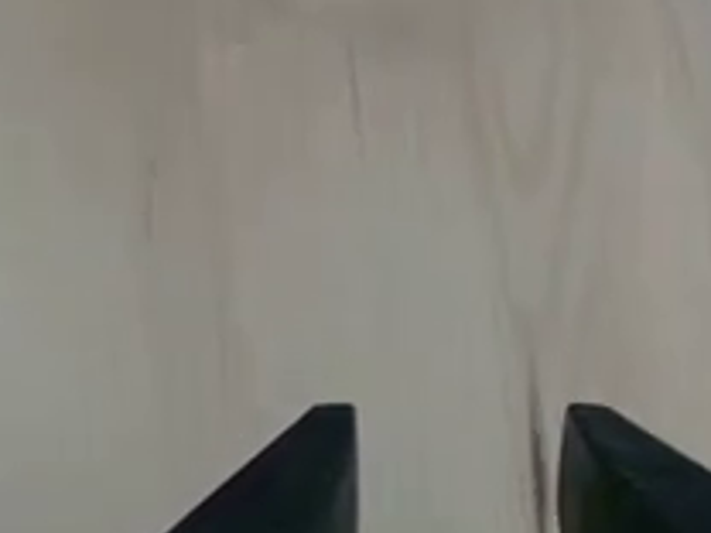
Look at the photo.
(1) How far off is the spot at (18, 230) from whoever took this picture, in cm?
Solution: About 18.6 centimetres.
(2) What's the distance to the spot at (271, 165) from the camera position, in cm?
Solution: Close to 19.7 centimetres.
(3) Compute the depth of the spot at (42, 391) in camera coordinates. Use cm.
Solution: Roughly 17.8 centimetres.
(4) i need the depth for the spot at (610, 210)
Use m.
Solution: About 0.207 metres from the camera.
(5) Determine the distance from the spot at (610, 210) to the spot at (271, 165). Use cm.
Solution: Just about 6.3 centimetres.
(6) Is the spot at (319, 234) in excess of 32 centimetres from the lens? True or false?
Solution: false
